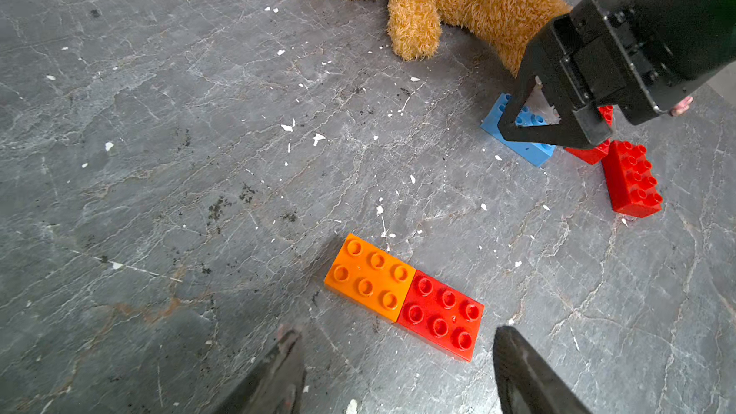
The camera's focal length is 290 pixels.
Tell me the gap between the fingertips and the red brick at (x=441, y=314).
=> 8.8 cm
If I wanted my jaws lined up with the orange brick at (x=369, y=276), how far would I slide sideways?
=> 1.9 cm to the left
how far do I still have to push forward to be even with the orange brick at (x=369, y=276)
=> 7.2 cm
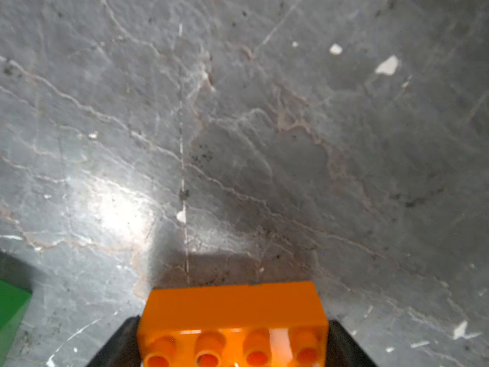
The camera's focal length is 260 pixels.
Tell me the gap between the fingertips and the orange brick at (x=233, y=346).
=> 1.0 cm
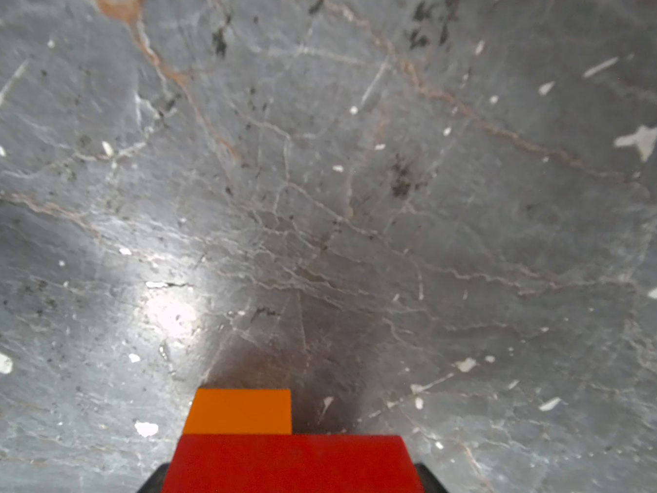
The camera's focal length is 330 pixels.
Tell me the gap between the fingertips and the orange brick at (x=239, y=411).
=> 2.5 cm
